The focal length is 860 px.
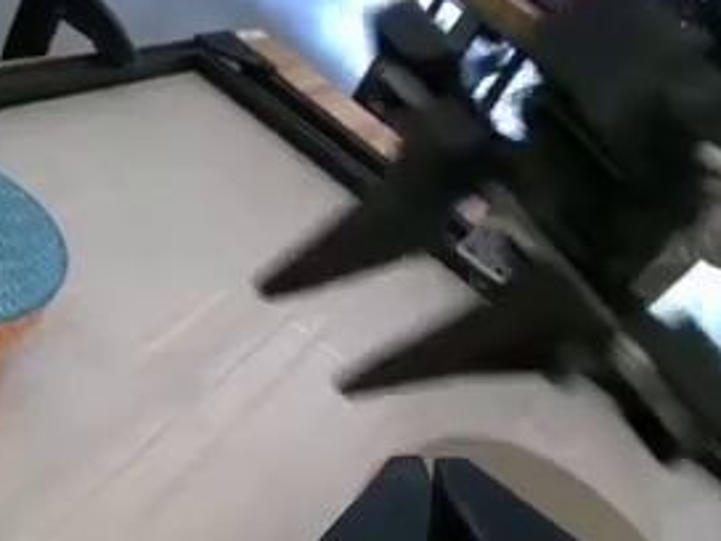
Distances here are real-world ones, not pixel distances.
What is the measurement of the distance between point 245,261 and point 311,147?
193 mm

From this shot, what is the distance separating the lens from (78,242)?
0.49 m

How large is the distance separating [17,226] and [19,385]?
0.238ft

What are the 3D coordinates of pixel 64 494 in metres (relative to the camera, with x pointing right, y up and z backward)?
(-0.125, -0.095, -0.353)

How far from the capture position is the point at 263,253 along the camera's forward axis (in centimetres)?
59.3

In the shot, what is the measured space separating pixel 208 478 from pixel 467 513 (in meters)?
0.34

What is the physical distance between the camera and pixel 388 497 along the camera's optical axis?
9.0cm

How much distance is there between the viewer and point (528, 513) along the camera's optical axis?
3.34 inches

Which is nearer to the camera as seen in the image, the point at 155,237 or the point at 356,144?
the point at 155,237

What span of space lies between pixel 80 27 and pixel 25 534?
1.366ft

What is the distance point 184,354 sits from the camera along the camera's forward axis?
1.535 ft

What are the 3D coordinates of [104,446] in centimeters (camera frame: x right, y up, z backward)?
(-11.8, -8.1, -38.6)

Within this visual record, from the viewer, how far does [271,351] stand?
1.686 feet

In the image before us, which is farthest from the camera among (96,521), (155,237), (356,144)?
(356,144)

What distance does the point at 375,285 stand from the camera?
25.35 inches

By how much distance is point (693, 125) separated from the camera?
0.782ft

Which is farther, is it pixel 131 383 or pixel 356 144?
pixel 356 144

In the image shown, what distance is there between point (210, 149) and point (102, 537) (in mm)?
371

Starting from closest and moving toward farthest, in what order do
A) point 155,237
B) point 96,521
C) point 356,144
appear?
point 96,521 → point 155,237 → point 356,144

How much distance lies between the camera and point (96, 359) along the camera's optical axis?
0.43m

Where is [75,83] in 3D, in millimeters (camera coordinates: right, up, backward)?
(-195, 127, -597)

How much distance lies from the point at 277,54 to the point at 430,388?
0.38 metres
